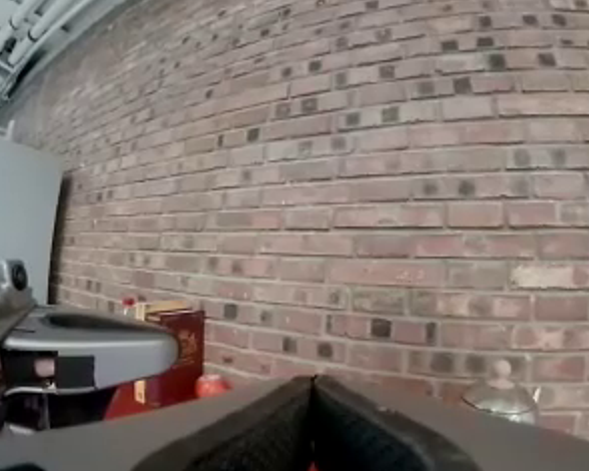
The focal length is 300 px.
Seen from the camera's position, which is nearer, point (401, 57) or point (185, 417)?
point (185, 417)

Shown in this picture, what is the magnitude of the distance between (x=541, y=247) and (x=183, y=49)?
123.7 cm

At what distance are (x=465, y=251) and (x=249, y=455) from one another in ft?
1.88

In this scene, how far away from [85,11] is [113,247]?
68.34 inches

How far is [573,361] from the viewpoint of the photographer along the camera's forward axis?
411mm

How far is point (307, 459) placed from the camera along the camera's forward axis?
3.80 inches

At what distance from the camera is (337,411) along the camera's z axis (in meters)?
0.09

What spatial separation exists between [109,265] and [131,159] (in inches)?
15.24

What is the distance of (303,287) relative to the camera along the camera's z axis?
2.194 ft

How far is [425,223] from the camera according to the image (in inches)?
22.42

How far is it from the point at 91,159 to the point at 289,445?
56.37 inches

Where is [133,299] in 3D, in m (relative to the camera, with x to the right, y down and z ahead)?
(-0.484, 0.192, 0.849)

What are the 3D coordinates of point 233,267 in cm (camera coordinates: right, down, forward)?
(-15.5, 8.1, 75.8)

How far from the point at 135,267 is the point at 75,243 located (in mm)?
457

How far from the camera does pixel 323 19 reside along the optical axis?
0.74 meters

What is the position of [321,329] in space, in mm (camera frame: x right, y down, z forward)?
(57, 205, 639)

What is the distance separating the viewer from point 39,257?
1.06 m

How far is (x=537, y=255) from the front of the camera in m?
0.47

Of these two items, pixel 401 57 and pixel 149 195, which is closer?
pixel 401 57

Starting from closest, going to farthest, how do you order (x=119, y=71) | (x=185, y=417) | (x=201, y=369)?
(x=185, y=417) → (x=201, y=369) → (x=119, y=71)

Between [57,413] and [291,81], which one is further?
[291,81]

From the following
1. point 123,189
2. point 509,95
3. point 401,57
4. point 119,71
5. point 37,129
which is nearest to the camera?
point 509,95

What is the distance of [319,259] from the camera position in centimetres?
65.9
